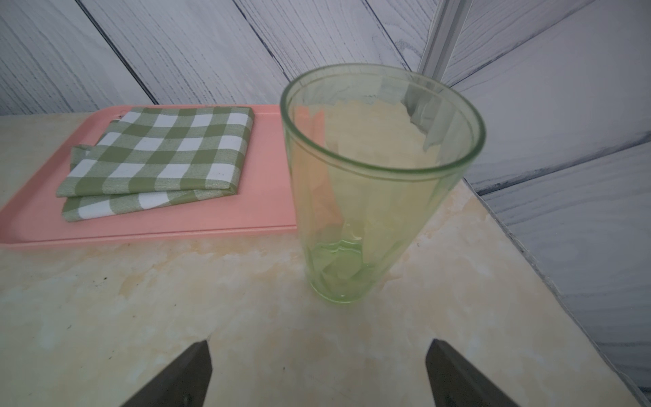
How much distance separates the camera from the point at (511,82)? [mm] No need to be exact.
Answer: 291 mm
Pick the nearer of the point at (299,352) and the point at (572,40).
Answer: the point at (299,352)
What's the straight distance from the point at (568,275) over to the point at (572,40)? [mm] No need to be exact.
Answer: 223 mm
